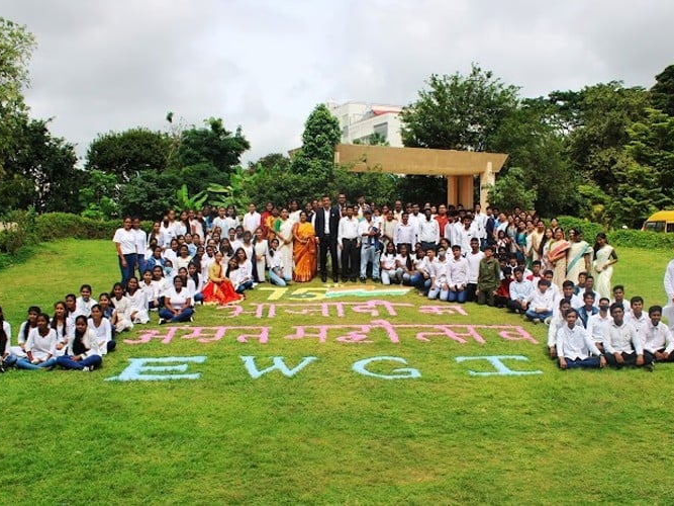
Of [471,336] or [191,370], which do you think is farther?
[471,336]

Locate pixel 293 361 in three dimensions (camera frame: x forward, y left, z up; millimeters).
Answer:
(9160, 615, -1535)

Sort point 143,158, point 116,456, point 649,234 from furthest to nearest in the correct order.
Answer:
point 143,158 > point 649,234 > point 116,456

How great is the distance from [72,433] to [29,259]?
51.9ft

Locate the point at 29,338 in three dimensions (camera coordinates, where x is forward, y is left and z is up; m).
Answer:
(8.81, 4.19, -1.16)

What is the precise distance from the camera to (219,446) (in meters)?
6.29

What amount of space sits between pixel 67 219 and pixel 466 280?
18816mm

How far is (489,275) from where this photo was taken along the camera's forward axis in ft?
43.7

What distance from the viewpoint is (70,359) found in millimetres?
8647

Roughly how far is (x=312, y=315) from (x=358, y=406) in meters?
4.89

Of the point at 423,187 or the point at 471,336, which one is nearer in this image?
the point at 471,336

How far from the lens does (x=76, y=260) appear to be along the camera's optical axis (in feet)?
68.7

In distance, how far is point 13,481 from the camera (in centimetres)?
553

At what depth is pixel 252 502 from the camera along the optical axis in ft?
17.2

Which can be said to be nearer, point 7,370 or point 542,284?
point 7,370

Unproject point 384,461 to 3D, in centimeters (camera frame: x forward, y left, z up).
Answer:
(602, -44, -193)

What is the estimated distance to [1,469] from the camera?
18.8ft

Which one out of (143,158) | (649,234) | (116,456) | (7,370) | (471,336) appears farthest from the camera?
(143,158)

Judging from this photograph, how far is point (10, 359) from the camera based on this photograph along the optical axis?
28.2ft

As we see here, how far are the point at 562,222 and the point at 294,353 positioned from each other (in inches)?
759

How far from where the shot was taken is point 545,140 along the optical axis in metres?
32.9

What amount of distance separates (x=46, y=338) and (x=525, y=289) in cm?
846

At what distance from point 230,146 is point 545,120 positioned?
742 inches
